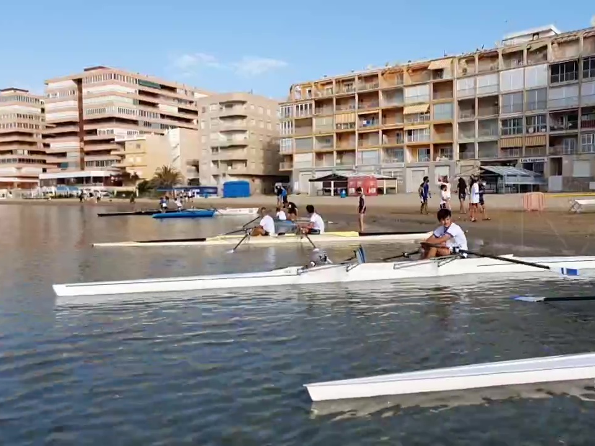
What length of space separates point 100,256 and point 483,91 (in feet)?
179

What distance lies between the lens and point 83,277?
46.1 feet

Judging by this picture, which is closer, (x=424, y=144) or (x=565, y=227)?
(x=565, y=227)

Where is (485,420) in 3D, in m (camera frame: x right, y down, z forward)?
(1.76, 1.85, 5.44)

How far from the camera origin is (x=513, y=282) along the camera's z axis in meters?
12.0

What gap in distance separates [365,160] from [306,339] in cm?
6657

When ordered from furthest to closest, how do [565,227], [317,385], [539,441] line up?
1. [565,227]
2. [317,385]
3. [539,441]

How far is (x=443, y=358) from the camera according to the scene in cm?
719

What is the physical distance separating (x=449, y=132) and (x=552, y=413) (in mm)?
64665

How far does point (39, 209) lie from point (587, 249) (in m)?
58.8

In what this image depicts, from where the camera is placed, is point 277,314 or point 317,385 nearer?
point 317,385

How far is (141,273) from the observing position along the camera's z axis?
14.4 meters

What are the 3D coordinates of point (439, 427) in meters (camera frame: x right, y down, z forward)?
(1.30, 1.88, 5.34)

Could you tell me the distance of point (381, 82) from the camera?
7184 cm

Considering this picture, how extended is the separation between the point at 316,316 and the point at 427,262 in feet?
12.1

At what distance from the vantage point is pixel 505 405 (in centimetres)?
577

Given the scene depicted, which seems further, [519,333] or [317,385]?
[519,333]

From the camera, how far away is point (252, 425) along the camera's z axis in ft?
18.0

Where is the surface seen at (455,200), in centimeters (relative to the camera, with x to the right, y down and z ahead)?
(1177, -169, 4343)

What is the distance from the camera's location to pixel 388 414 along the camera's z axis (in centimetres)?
566

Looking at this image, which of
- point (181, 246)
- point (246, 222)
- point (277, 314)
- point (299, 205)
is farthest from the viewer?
point (299, 205)

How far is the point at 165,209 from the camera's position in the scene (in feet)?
130

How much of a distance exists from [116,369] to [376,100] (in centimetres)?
6908
